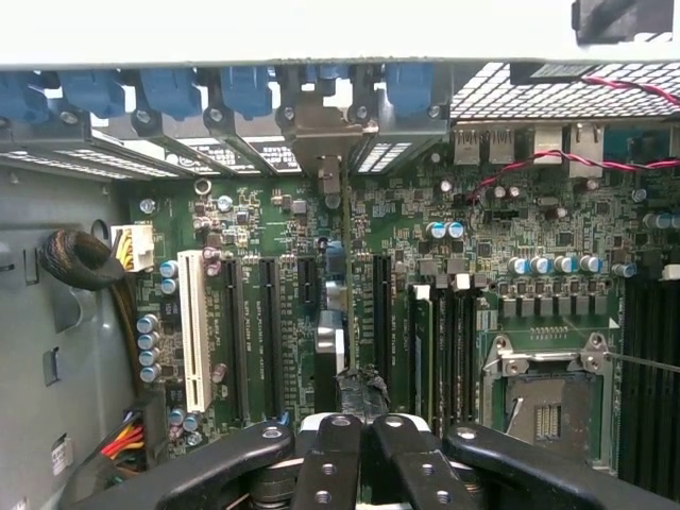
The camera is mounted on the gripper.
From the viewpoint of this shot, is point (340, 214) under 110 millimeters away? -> No.
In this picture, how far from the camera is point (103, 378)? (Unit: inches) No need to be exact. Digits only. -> 8
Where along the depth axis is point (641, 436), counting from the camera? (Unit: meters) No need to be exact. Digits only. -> 0.24
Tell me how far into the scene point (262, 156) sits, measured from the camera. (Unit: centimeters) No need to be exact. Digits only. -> 17
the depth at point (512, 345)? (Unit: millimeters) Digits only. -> 237
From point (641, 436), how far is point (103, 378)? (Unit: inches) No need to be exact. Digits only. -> 12
